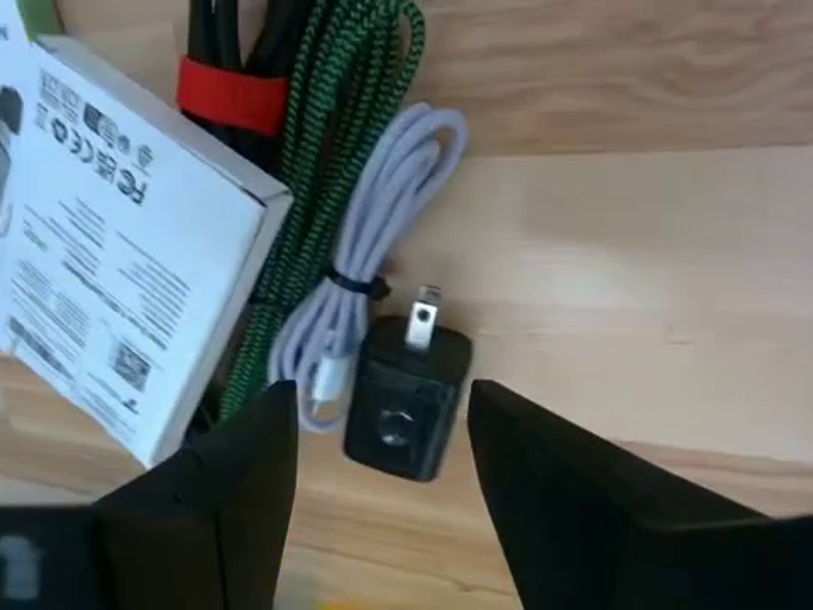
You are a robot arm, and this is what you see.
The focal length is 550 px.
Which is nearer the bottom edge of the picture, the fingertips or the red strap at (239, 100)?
the fingertips
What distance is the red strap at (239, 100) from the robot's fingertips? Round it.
9 centimeters
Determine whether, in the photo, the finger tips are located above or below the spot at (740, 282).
below
